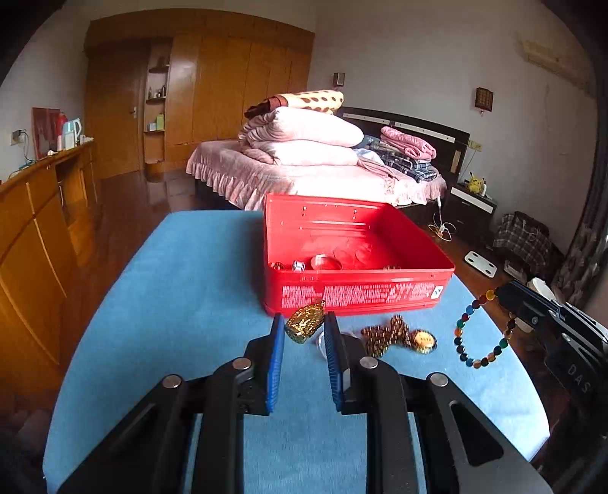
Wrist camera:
Say whether the shiny gold pendant at <305, 323> sits closer to the lens than the blue cloth-covered counter at <182, 304> does. True or false?
True.
what depth is the spot at pixel <213, 290> at
[feet]
0.9 feet.
Now determine: the spot at pixel <372, 87> or the open red rectangular metal tin at <357, 288>, which is farther from the camera?
The spot at pixel <372, 87>.
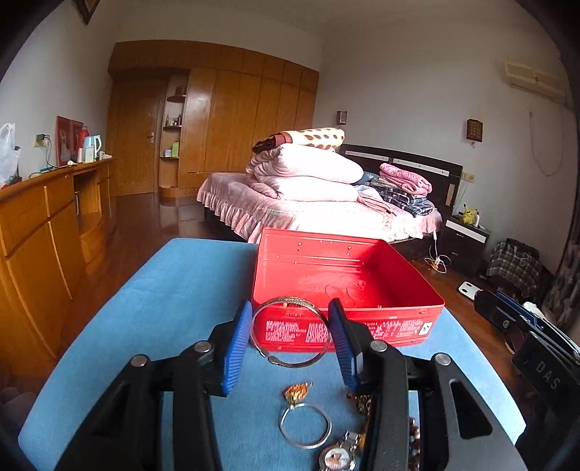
Say whether the spot at pixel <137, 110> sits closer to the lens than the spot at pixel <253, 169> does. True or false?
False.
what depth is the tabletop at <152, 308> at
[feet]
0.9 feet.
Now determine: the spot at pixel <238, 111> or the spot at pixel <443, 273>, which is farther from the camera?
The spot at pixel <238, 111>.
